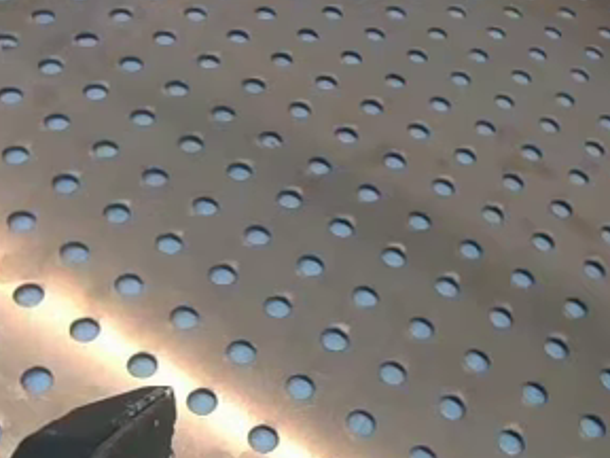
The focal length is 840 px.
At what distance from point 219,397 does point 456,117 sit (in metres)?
0.128

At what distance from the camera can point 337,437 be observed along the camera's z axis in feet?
0.611

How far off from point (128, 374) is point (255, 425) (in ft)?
0.101

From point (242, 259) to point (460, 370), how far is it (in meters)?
0.062

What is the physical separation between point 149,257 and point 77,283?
0.019 meters

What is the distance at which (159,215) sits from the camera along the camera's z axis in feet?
0.718

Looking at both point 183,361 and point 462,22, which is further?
point 462,22

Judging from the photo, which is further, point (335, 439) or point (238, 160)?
point (238, 160)

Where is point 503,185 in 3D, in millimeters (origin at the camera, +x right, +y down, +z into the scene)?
(60, -13, 253)

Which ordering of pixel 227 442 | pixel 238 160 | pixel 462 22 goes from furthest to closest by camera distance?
pixel 462 22
pixel 238 160
pixel 227 442

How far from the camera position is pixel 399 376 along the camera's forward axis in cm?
20.2

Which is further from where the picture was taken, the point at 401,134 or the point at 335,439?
the point at 401,134

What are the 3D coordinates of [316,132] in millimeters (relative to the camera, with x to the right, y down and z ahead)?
(4, -28, 251)

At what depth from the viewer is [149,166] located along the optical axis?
0.751 feet

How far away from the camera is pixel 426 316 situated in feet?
0.702

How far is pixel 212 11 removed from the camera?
278mm

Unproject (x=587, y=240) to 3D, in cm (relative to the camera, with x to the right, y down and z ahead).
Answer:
(8.3, 0.4, 24.5)

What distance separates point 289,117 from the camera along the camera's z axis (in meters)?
0.253

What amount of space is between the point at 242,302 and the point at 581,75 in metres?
0.164

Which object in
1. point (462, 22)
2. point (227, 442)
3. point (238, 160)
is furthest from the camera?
point (462, 22)

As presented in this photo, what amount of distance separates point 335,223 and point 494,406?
6.6cm

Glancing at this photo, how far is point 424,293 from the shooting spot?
0.219 m

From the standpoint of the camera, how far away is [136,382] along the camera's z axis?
0.610 ft
